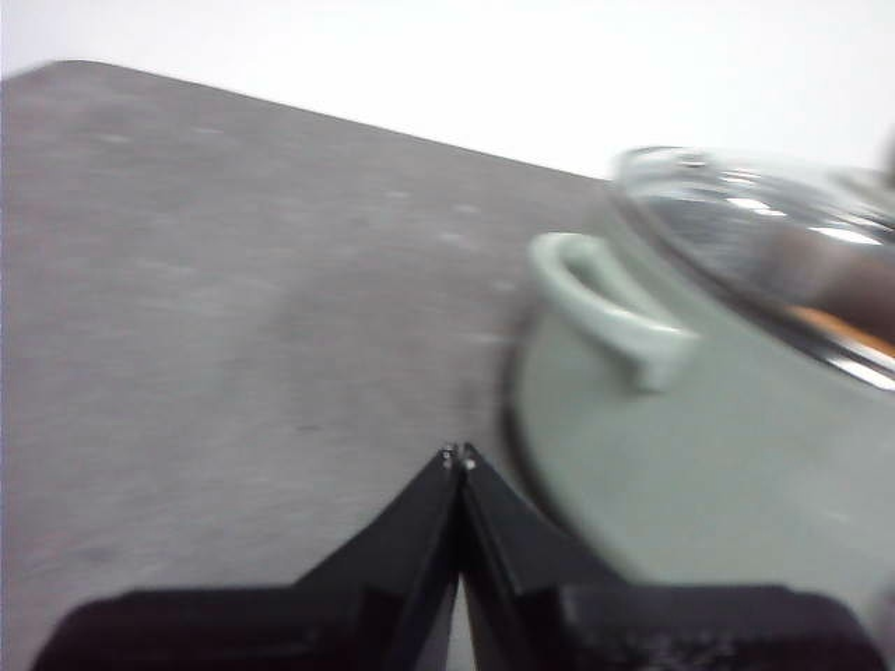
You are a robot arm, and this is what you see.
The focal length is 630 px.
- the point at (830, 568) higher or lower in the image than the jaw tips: lower
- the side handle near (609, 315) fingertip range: 10.0 cm
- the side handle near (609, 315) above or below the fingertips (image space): above
